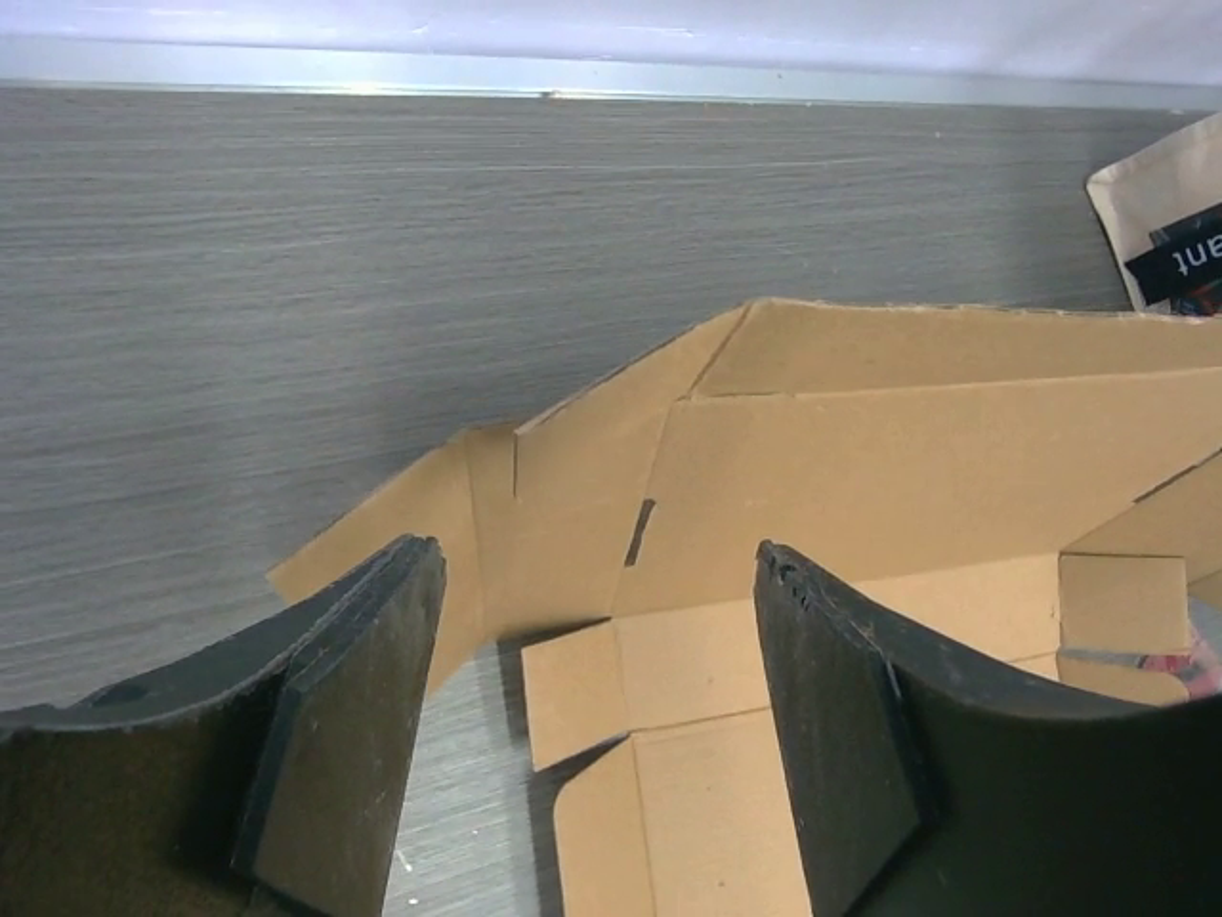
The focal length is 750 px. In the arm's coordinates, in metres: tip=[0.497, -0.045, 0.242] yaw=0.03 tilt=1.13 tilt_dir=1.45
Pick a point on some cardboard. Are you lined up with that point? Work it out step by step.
Cardboard: pixel (1007, 472)
Spot straight below the gripper: (474, 595)
Offset right in the image ≈ 0.210 m
Offset up in the image ≈ 0.051 m
Image right, in the arm's axes = (cos(yaw), sin(yaw)) = (cos(0.03), sin(0.03)) = (1.000, 0.030)
Image up, in the arm's axes = (-sin(yaw), cos(yaw)) = (-0.030, 1.000)
Move = offset right × image right + offset up × image up = 0.210 × (1.000, 0.030) + 0.051 × (-0.030, 1.000) = (0.208, 0.057) m
Target = tip + move = (0.497, -0.045) + (0.208, 0.057) = (0.705, 0.012) m
Distance to move = √(0.208² + 0.057²) = 0.216 m
Lined up (within 0.02 m)? 0.216 ≥ 0.02, so no
